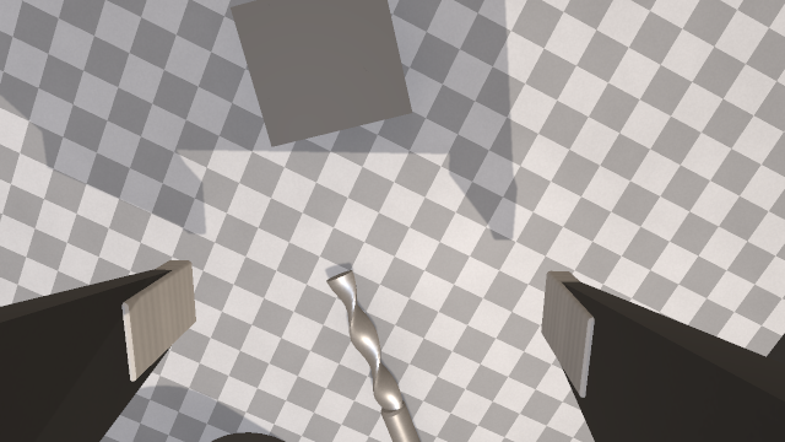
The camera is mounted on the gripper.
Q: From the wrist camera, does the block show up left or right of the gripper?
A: left
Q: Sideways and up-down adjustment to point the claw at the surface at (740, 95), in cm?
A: right: 11.9 and up: 5.5
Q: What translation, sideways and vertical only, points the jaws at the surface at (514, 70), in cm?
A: right: 4.5 and up: 6.2
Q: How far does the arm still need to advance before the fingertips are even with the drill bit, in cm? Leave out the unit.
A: 3.5
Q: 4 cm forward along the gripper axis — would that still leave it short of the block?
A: no
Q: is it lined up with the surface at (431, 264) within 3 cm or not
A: yes
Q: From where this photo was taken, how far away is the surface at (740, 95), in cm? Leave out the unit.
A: 15.3
